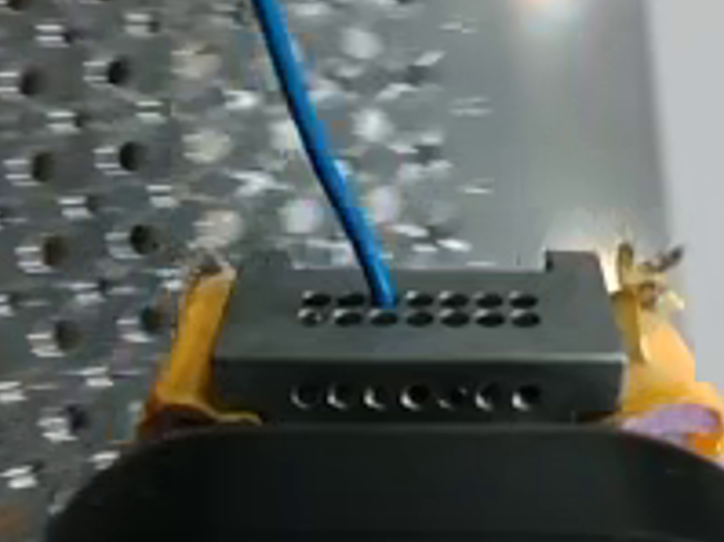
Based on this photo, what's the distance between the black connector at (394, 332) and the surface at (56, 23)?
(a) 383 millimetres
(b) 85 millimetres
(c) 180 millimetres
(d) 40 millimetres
(c)
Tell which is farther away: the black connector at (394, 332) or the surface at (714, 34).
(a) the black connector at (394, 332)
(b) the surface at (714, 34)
(b)
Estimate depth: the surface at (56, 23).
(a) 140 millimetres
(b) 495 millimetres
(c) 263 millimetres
(c)
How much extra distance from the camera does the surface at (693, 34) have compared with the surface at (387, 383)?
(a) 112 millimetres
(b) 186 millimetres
(b)
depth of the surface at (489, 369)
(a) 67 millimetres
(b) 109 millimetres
(b)
